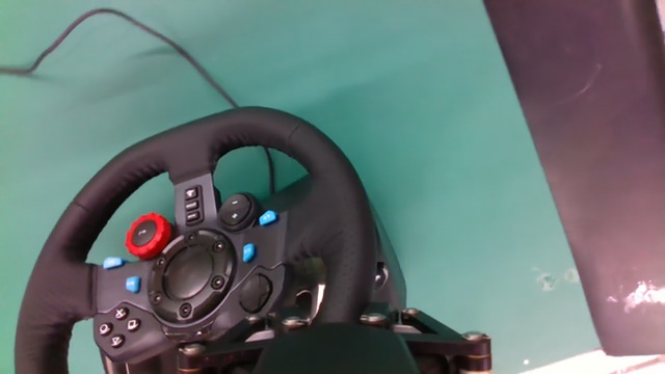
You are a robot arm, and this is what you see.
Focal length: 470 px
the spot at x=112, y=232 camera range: 50.2 centimeters.
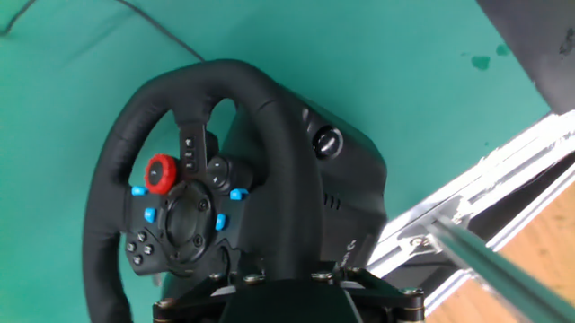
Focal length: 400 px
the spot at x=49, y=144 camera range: 47.2 centimeters.
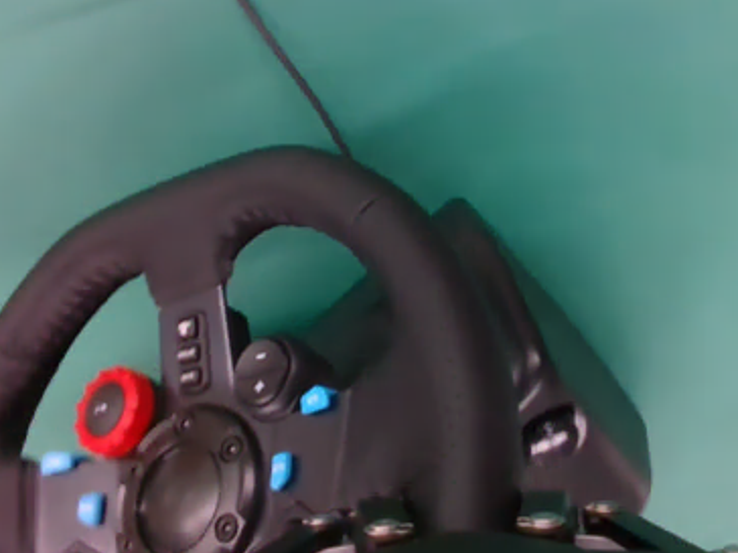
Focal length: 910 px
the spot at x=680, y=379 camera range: 47.5 centimeters.
